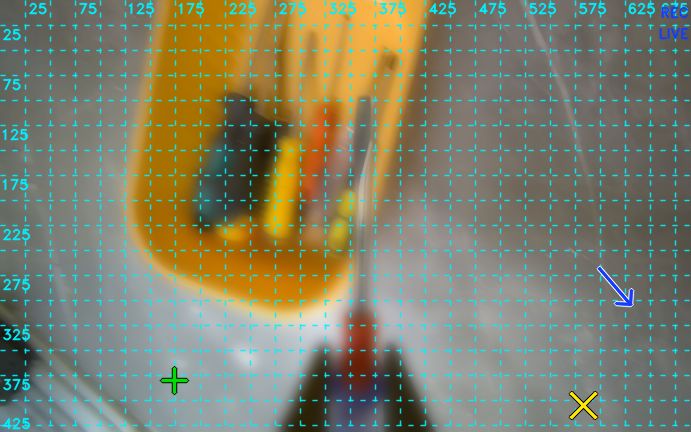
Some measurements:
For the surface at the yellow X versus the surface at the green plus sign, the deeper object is the surface at the green plus sign.
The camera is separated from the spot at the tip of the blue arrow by 18cm.
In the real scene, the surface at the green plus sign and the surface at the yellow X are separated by 36cm, point to point.
